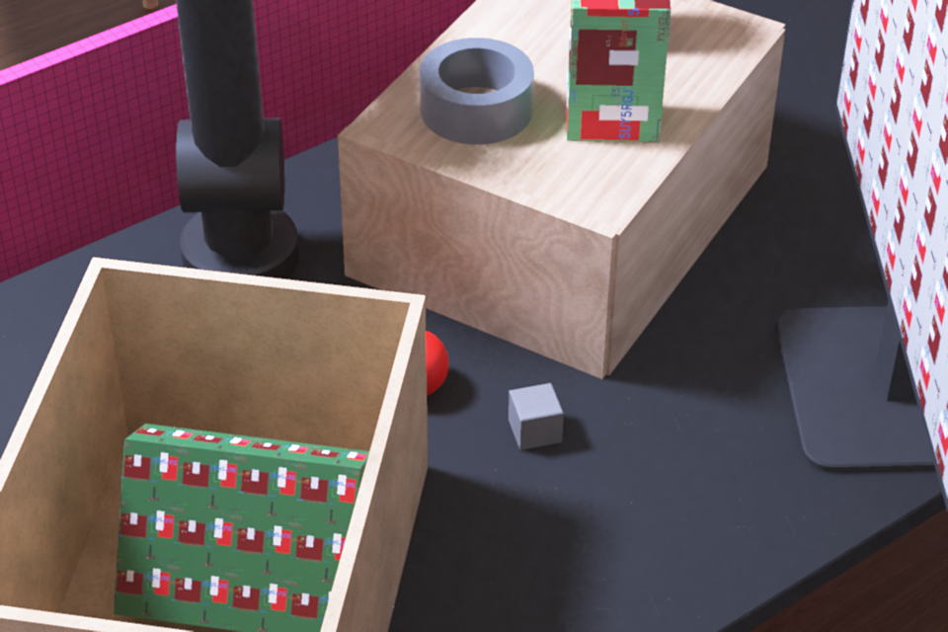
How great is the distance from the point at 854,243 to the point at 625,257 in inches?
13.87

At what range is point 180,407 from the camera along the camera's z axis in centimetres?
188.1

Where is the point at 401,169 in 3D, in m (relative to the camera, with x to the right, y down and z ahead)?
(-0.071, -0.143, 1.950)

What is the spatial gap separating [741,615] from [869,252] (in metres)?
0.52

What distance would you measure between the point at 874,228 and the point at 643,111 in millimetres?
251

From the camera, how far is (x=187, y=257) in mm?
2065

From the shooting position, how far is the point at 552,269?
6.315 feet

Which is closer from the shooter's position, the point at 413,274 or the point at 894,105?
the point at 894,105

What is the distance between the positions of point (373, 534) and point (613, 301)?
422mm

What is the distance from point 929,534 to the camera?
9.217 ft

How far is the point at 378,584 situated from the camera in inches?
65.69

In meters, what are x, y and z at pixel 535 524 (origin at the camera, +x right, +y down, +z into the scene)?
(0.057, 0.192, 1.845)

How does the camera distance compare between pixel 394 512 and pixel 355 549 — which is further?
pixel 394 512

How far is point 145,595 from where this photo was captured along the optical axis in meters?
1.72

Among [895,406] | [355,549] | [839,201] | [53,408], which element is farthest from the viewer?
[839,201]

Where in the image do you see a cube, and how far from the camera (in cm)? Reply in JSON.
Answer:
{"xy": [535, 416], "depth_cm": 188.8}

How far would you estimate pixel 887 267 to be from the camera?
189.3 cm

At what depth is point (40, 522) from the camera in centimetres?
168.7
